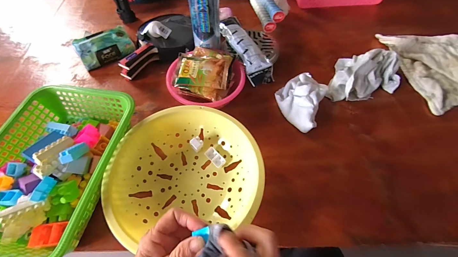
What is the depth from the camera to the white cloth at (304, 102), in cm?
50.7
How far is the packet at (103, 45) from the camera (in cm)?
61.0
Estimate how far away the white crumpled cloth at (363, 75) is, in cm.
51.8
